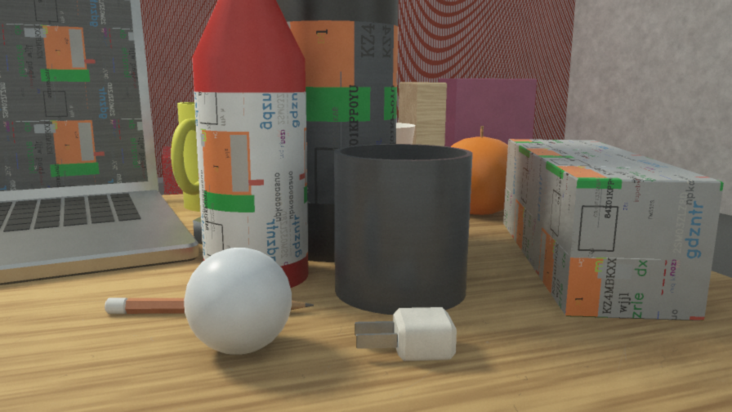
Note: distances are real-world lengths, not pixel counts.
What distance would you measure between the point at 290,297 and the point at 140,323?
8.8 cm

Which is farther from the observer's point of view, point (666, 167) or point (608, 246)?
point (666, 167)

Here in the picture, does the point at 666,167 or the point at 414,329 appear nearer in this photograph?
the point at 414,329

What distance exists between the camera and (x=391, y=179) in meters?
0.285

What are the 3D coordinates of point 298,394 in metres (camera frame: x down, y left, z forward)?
(0.073, 0.026, 0.224)

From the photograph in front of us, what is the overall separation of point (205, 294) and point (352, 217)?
92 mm

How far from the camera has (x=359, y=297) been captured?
1.006ft

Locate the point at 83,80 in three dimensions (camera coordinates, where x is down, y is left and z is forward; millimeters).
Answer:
(-118, 266, 543)

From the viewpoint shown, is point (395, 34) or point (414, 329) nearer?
point (414, 329)

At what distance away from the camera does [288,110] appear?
0.317 metres

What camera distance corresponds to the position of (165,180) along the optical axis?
165.5 cm

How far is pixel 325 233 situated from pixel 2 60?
0.359m

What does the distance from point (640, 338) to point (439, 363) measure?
4.06 inches

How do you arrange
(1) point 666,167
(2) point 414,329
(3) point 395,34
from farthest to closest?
(3) point 395,34 > (1) point 666,167 > (2) point 414,329

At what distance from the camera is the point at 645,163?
0.341 m

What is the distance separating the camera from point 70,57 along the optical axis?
0.539 metres

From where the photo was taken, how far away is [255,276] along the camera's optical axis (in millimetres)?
240

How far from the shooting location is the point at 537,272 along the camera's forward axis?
362 millimetres

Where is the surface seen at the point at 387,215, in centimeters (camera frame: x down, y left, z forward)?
(0.5, -1.1, 29.0)

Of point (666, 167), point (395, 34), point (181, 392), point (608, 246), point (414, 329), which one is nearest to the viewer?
point (181, 392)

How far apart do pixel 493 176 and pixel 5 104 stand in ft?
1.431

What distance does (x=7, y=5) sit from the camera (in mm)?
518

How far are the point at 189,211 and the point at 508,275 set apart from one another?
0.307m
